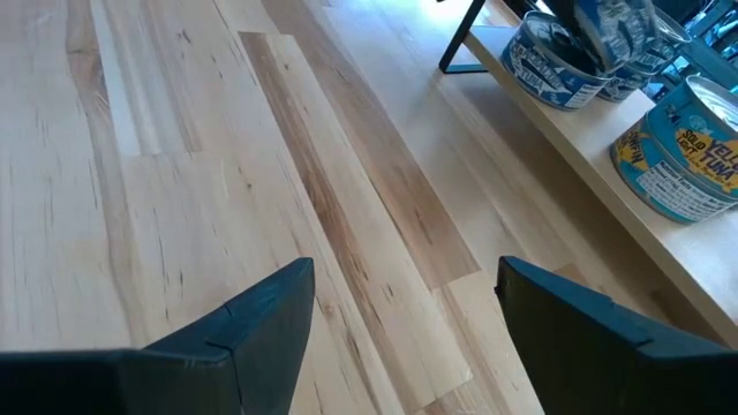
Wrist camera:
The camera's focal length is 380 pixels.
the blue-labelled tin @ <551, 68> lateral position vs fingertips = right by 0.119 meters
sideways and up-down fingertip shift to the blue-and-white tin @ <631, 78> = right by 0.215 meters and up by 0.049 meters
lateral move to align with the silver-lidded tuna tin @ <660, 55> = right by 0.228 meters
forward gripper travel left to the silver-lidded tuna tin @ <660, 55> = 0.243 meters
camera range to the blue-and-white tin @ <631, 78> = 0.329 meters
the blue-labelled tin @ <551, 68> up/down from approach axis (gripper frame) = up by 0.057 meters
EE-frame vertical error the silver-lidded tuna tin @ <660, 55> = up by 0.067 meters
